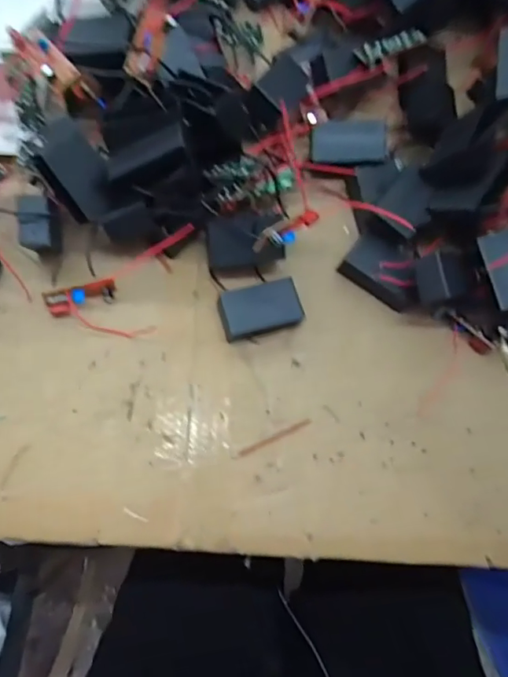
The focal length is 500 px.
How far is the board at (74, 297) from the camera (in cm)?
31.2
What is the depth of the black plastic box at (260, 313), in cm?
31.2
